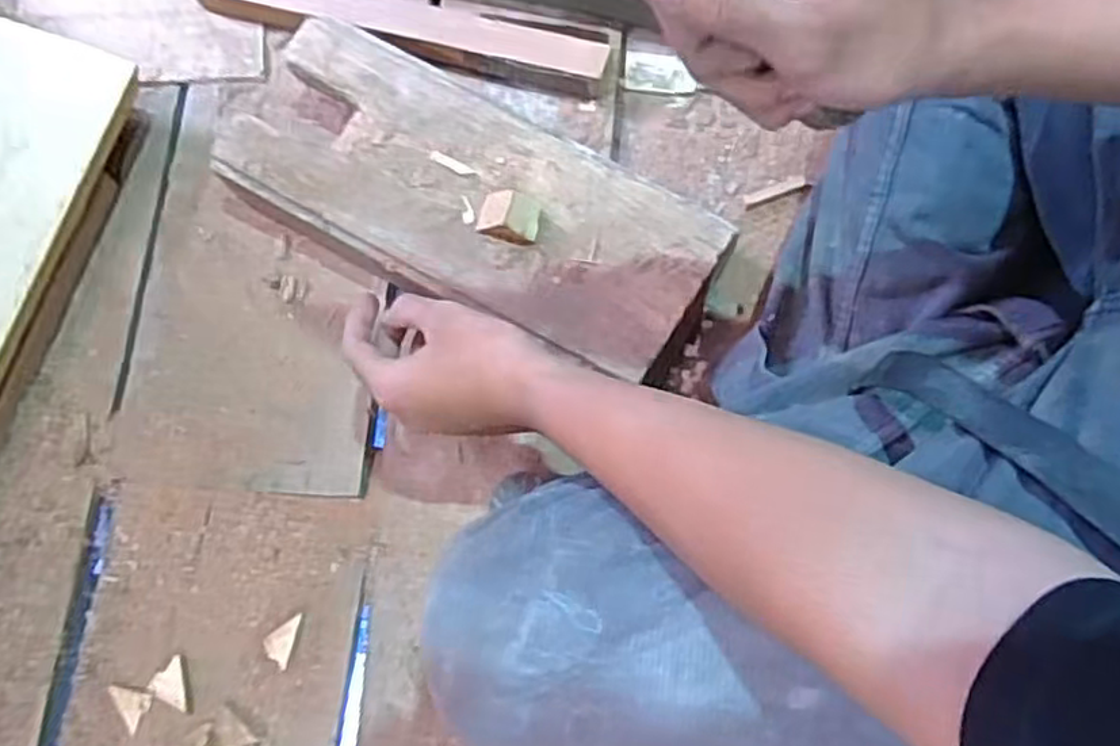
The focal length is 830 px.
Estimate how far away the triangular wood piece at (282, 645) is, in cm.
56.1
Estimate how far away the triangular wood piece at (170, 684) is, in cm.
54.9
